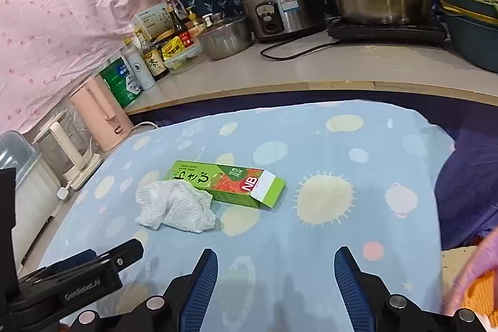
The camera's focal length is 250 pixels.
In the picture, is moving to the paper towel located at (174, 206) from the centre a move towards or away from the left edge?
towards
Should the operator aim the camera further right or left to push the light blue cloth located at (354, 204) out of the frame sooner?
left
